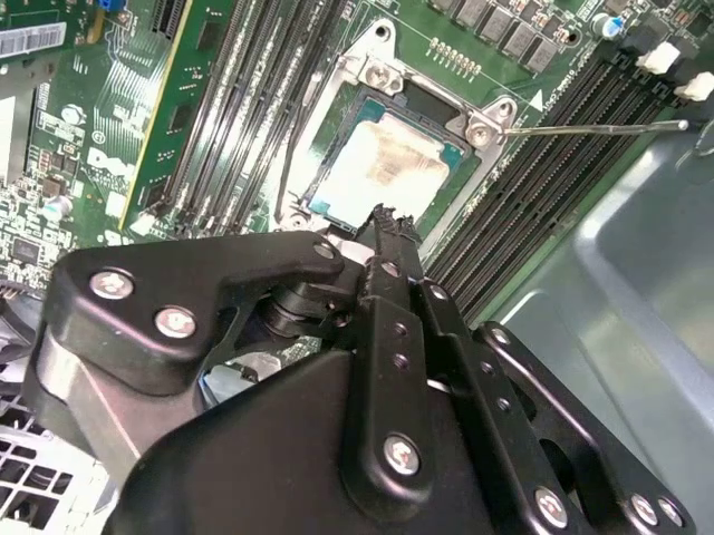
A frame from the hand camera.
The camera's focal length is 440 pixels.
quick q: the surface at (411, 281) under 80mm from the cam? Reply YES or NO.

NO

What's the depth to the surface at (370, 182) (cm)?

roughly 18.1cm

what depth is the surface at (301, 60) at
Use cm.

roughly 16.2cm

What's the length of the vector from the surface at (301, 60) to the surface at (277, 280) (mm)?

roughly 100mm

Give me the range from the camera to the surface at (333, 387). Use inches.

roughly 3.1in

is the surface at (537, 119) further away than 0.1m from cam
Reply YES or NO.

YES

